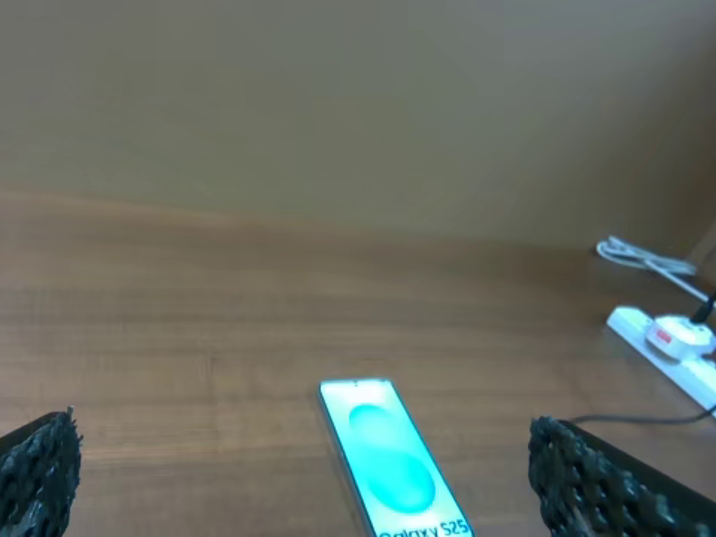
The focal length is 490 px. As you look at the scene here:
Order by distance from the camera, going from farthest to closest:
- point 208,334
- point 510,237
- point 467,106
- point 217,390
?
point 510,237
point 467,106
point 208,334
point 217,390

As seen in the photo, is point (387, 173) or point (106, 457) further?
point (387, 173)

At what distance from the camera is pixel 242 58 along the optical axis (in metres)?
0.54

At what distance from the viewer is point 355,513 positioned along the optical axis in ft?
1.03

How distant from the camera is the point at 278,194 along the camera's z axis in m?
0.65

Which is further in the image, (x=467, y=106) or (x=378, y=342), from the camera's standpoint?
(x=467, y=106)

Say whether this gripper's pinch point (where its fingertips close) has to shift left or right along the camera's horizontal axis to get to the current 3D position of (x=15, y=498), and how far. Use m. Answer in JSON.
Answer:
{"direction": "left", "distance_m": 0.045}

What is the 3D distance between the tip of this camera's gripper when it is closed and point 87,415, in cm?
28.7

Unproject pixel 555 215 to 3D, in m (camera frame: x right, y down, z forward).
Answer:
(0.333, -0.090, 0.854)

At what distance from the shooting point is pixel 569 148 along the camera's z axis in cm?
77.9

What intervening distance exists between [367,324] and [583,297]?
392 millimetres

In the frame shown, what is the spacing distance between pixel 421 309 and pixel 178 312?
273mm

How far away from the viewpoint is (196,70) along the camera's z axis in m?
0.53

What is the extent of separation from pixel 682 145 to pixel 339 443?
821mm

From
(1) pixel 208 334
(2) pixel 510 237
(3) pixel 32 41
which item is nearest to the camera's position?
(1) pixel 208 334

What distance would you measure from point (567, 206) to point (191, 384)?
709 millimetres

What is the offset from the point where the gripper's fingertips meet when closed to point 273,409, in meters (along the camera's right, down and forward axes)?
(-0.056, 0.075, 0.275)

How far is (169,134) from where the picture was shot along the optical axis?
562 millimetres

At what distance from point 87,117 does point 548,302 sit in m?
0.63

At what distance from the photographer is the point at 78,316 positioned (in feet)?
1.27

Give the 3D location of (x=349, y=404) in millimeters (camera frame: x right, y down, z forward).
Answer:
(-8, 109, 388)

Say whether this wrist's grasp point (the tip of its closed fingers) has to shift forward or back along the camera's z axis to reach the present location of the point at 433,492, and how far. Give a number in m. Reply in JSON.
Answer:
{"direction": "forward", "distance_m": 0.243}

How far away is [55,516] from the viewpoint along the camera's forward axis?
0.08 metres

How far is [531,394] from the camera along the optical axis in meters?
0.49

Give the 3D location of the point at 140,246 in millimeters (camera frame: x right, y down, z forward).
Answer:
(-237, -24, 507)

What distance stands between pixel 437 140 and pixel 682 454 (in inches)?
17.95

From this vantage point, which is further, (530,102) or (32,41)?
(530,102)
